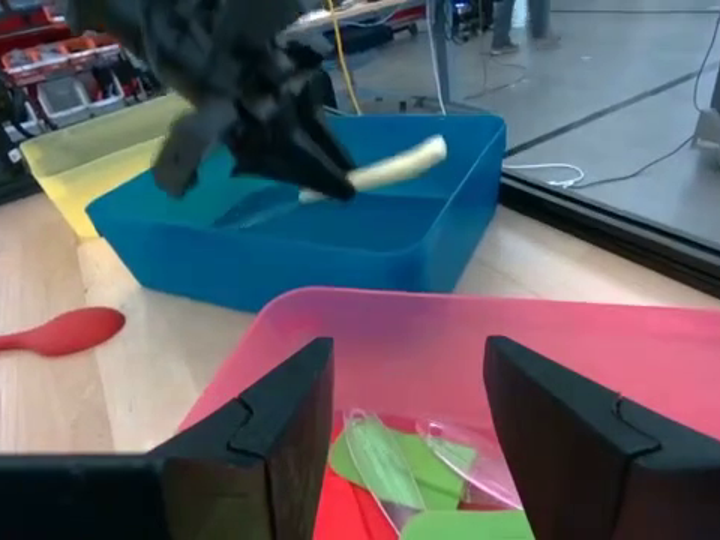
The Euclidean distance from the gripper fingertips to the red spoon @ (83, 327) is 299 mm.
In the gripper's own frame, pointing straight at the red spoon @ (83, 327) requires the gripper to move down.
